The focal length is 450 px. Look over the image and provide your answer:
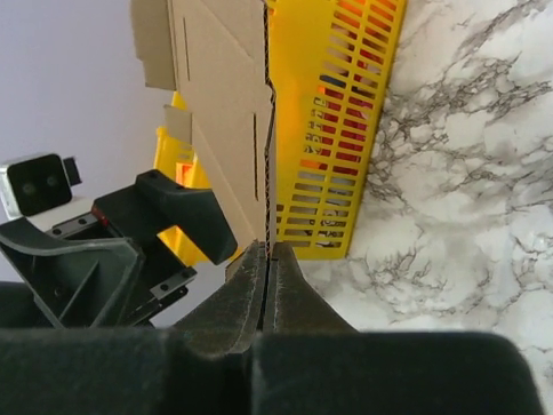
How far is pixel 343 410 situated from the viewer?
0.101ft

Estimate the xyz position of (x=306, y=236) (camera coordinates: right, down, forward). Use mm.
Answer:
(39, 37, 583)

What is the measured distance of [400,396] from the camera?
3.1 centimetres

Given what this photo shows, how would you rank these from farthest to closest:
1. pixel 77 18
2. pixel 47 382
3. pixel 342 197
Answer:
pixel 77 18
pixel 342 197
pixel 47 382

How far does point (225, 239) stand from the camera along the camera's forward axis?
12.63 inches

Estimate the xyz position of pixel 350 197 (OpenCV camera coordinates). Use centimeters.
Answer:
(9.9, -1.4, 60.2)

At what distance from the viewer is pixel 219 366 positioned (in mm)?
45

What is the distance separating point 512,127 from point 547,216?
9.3 cm

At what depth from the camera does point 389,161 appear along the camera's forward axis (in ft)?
1.876

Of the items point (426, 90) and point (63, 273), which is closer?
point (63, 273)

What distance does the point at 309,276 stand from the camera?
71.7 cm

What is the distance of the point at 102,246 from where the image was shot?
0.246 metres

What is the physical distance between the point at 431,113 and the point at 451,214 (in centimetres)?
12.7

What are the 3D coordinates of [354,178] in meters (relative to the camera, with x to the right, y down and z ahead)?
(0.105, -0.038, 0.599)

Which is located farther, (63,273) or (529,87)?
(529,87)

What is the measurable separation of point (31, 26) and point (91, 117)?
0.171 meters

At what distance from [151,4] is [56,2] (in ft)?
1.984

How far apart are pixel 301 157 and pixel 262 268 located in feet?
1.459

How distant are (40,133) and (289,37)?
472 mm

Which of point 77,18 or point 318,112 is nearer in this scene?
point 318,112

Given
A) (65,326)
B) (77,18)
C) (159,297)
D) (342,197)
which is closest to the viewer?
(65,326)

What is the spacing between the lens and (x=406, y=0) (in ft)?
1.909

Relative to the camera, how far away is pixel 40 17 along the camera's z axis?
29.26 inches
